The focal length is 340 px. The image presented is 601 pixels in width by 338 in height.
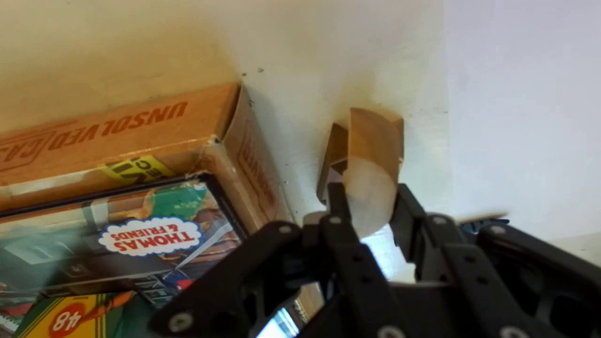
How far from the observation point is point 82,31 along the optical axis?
0.171 m

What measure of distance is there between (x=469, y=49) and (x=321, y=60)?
0.075 m

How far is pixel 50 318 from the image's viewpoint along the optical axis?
21.5cm

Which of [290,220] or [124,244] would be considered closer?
[124,244]

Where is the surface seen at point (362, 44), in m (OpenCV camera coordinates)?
(0.030, -0.064, 0.173)

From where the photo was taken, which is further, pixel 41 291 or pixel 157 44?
pixel 41 291

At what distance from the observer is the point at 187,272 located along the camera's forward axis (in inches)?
8.02

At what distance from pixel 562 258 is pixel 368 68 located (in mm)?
120

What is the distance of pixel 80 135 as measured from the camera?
0.179 m

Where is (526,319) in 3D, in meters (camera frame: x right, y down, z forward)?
(0.048, 0.032, 0.073)

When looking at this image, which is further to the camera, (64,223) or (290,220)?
(290,220)

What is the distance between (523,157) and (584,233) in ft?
0.368

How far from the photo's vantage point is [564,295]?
0.323 ft

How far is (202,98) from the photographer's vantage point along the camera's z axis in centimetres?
17.8

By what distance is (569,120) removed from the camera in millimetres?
202

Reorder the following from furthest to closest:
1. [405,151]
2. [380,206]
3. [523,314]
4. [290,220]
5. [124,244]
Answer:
1. [290,220]
2. [405,151]
3. [124,244]
4. [380,206]
5. [523,314]

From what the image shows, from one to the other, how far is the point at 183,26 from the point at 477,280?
0.537ft

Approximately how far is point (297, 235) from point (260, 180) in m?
0.072

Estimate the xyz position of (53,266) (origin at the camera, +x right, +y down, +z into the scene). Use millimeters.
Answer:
(-147, 57, 203)

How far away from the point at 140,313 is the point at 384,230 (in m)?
0.183

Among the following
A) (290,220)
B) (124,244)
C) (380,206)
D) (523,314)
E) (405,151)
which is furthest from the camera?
(290,220)

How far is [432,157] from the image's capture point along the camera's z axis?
22.3 cm

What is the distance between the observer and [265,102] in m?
0.197
